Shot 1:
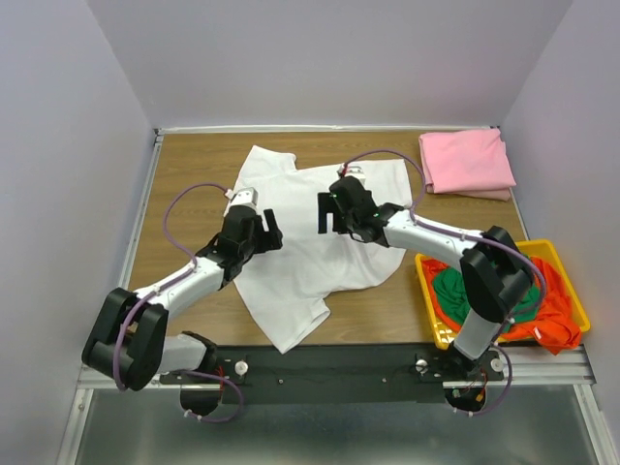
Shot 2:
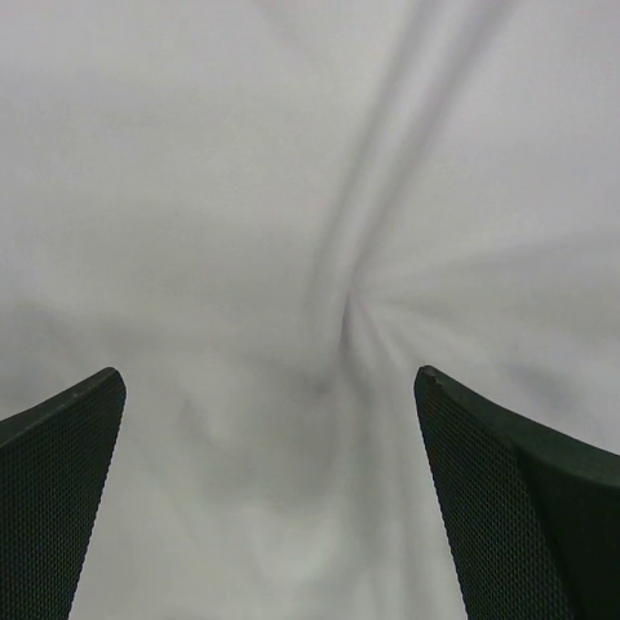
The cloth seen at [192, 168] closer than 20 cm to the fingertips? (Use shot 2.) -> yes
